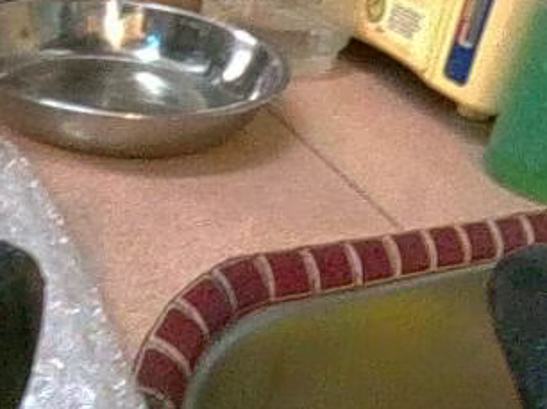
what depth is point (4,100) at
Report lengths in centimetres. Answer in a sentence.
The camera sees point (4,100) at a depth of 30.1 cm.
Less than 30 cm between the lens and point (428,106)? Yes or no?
No.
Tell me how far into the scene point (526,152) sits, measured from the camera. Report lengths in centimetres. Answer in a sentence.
From the viewpoint of this photo, point (526,152) is 34.9 cm away.
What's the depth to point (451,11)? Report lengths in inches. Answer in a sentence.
The z-distance from the camera to point (451,11) is 15.2 in.
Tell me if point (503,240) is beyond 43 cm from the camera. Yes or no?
No.
